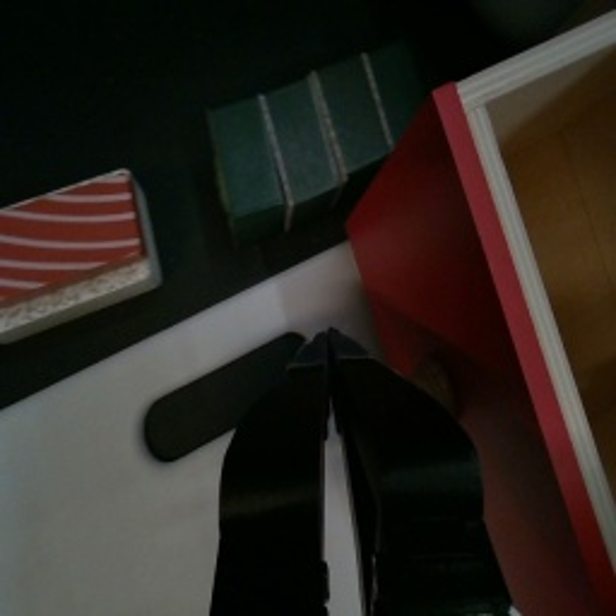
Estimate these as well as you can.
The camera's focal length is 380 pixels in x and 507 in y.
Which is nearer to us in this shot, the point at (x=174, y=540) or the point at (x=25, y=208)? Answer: the point at (x=25, y=208)
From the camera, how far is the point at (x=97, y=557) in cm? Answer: 16.8 centimeters
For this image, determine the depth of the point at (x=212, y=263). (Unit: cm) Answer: 18.6 centimeters
